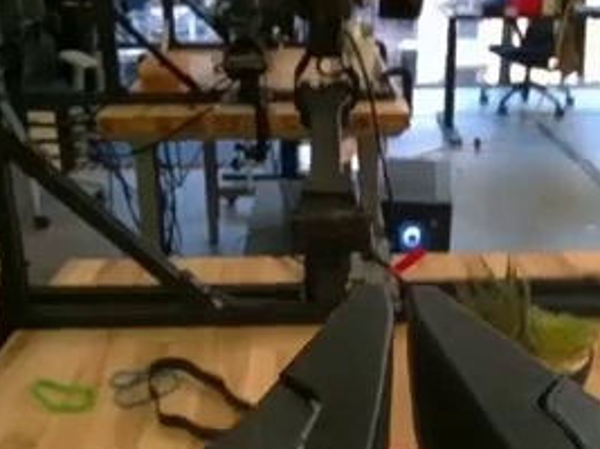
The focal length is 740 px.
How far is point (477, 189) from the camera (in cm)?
367.4
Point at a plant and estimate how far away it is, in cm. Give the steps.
Location: (556, 337)
Endpoints: (480, 277), (589, 359)
Size in pixels = sqrt((589 - 480)**2 + (359 - 277)**2) = 136 px
True size ~ 12.7 cm
Depth = focal length * true size / size in pixels = 740 * 12.7 / 136 = 69.1 cm
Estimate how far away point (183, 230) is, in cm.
288.8
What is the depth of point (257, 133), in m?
1.718
